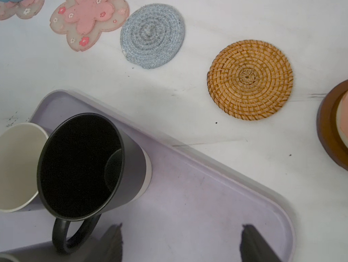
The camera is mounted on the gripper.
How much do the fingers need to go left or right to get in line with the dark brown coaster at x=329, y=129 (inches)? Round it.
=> 7 right
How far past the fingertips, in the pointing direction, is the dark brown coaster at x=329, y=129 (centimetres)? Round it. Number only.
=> 16
